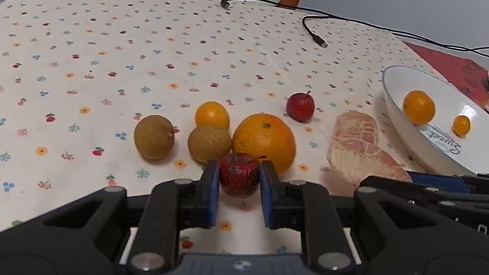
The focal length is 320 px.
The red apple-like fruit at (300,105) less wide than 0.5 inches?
nope

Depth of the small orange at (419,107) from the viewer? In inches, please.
Estimated at 12 inches.

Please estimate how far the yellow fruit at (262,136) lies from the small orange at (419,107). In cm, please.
About 21 centimetres apart.

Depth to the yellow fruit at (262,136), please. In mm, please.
190 millimetres, roughly.

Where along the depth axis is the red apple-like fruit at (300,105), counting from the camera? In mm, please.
269 millimetres, roughly.

